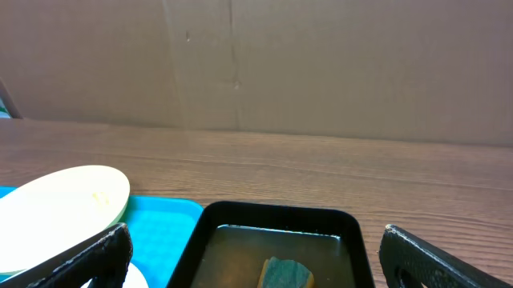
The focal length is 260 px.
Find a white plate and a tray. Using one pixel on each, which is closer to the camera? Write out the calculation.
White plate: at (62, 207), depth ≈ 37.9 cm
Tray: at (246, 232), depth ≈ 34.1 cm
Depths: 34.1 < 37.9
Answer: tray
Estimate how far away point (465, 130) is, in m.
0.54
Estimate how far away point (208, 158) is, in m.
0.52
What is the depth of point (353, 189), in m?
0.42
